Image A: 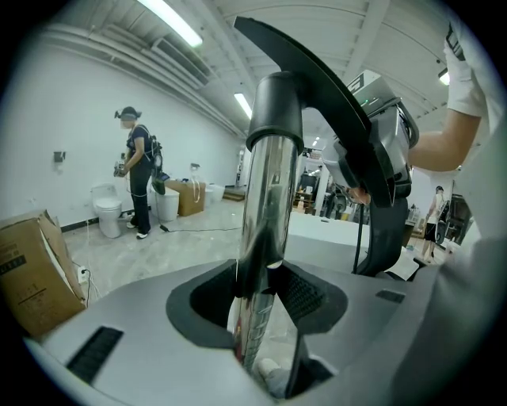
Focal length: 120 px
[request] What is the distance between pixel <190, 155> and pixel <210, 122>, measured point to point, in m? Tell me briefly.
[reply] Straight line: 1.28 m.
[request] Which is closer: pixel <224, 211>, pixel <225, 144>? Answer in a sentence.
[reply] Pixel <224, 211> is nearer the lens.
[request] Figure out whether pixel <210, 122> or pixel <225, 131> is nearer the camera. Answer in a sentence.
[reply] Pixel <210, 122> is closer.
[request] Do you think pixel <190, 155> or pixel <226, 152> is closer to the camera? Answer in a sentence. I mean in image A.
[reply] Pixel <190, 155> is in front.
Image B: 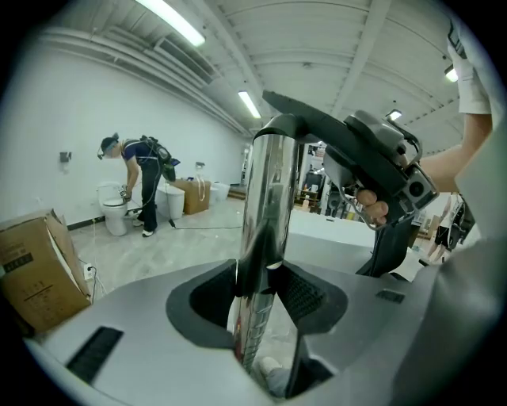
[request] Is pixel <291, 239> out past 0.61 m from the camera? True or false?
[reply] True.
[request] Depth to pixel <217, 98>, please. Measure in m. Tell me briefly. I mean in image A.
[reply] 2.40 m, roughly.
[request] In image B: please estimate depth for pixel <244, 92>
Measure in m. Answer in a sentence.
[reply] The camera is 1.86 m from pixel <244, 92>.
